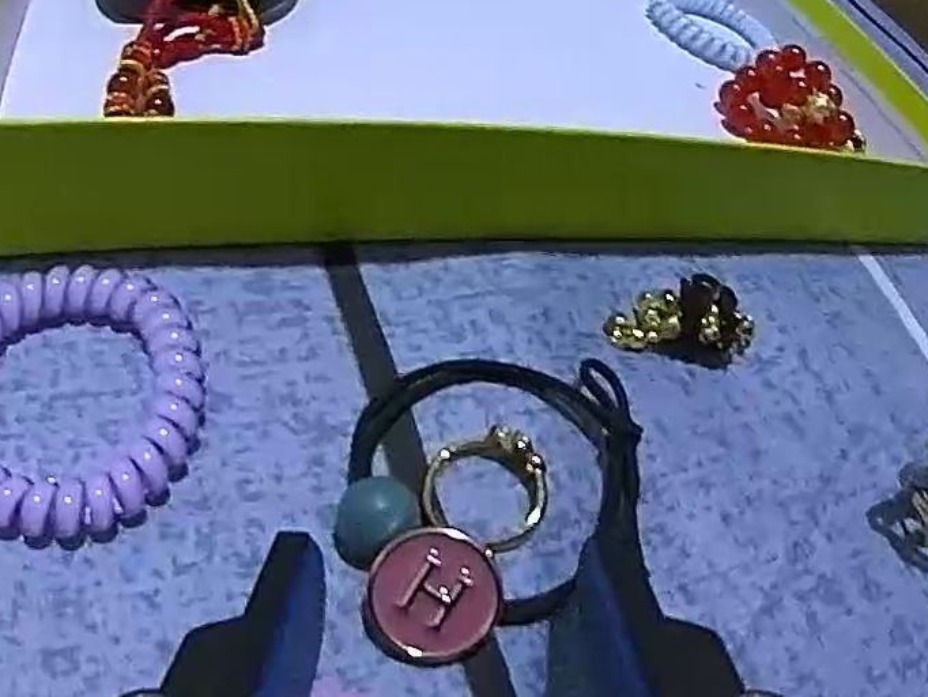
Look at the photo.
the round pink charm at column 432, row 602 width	2.1 centimetres
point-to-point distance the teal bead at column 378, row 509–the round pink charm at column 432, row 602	1.7 centimetres
